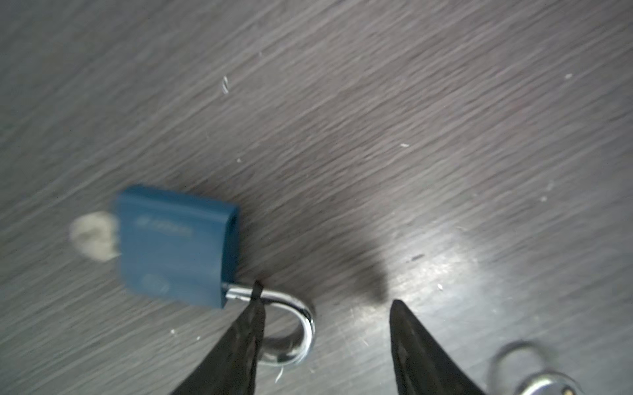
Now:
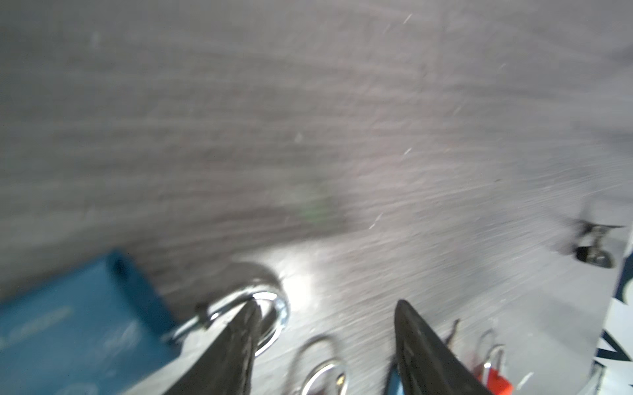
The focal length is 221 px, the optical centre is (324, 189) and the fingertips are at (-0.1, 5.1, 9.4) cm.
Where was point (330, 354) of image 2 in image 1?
[539, 364]
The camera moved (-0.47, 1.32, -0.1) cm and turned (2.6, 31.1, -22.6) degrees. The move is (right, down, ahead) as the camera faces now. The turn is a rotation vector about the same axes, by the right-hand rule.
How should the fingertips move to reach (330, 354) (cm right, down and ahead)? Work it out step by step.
Same point in image 1: (539, 364)
Lens distortion: small
Without the rotation = (539, 364) rotated by (-2.6, -31.1, 22.6) degrees = (319, 377)
Shift in y = 377 - 354 = 23 px
Pixels from centre = 377 - 189 = 188 px
Depth = (focal length * move down - pixels from centre * move ahead) / shift = (221 * 1.32 - 188 * (-0.1)) / 23 = (291.72 - (-18.8)) / 23 = 310.52 / 23 = 13.5 cm
Right of the camera ≈ 0.3 cm
Down from the camera ≈ 9.5 cm
Offset = (right, down, depth) - fingertips = (0.3, 9.5, 13.5) - (-0.1, 5.1, 9.4) = (0.4, 4.4, 4.1) cm
Is that point where the fingertips would close? no
